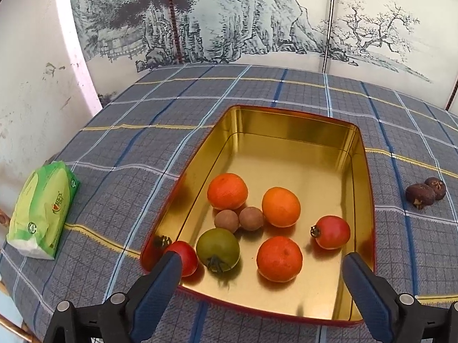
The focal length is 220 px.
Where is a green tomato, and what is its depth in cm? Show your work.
Position in the image: (218, 245)
Edge pixels: (205, 231), (232, 269)
Size in the image = √((232 - 205)² + (269 - 231)²) = 47 px
Physical size ≈ 3.9 cm
Depth = focal length · physical size / size in the image = 220 · 3.9 / 47 = 18.3 cm
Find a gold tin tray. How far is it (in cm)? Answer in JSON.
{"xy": [357, 180], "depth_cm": 23.4}
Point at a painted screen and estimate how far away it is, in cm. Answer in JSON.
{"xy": [225, 8], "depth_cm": 46.7}
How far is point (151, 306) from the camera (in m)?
0.07
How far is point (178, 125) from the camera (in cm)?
33.0
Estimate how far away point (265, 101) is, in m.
0.38
